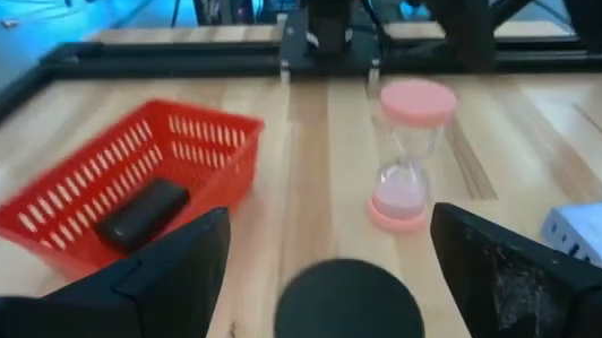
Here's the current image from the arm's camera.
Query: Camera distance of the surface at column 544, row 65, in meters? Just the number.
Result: 0.443
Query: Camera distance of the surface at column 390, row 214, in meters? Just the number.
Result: 0.262
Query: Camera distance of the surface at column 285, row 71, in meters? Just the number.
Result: 0.433
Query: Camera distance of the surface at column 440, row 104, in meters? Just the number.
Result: 0.210
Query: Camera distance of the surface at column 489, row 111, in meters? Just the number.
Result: 0.384
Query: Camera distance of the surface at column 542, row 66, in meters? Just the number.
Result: 0.443
